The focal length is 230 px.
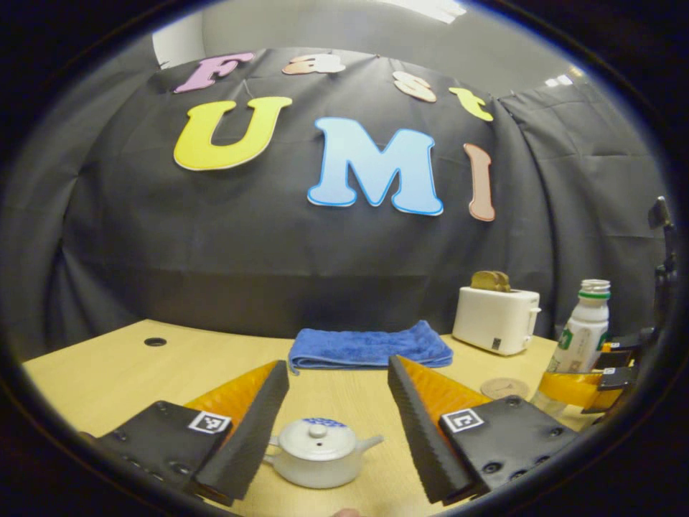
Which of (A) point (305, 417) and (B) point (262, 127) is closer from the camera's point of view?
(A) point (305, 417)

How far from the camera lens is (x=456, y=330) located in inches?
22.87

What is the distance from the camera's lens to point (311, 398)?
0.293 meters

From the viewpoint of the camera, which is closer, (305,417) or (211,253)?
(305,417)

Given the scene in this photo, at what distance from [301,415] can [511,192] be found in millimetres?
1030

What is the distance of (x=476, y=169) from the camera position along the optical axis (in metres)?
0.674

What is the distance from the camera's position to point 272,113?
54.9cm

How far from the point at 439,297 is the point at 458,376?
29.9cm

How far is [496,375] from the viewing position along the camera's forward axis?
1.060 feet

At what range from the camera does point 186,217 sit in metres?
0.491

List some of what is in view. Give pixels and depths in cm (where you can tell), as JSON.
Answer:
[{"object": "white teapot", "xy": [318, 452]}, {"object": "round coaster", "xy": [499, 388], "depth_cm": 27.2}, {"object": "table", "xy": [102, 366]}]

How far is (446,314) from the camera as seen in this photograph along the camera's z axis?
622 mm

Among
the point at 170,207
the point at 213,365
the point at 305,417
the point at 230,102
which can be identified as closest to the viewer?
the point at 305,417

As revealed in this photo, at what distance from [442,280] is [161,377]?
0.722 meters

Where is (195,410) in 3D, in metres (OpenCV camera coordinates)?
(-0.061, 0.071, 0.059)

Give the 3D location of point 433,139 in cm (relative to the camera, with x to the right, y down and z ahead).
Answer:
(30.8, -45.8, 64.3)

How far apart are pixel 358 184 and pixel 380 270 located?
0.262 metres

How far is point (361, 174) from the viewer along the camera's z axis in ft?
1.893
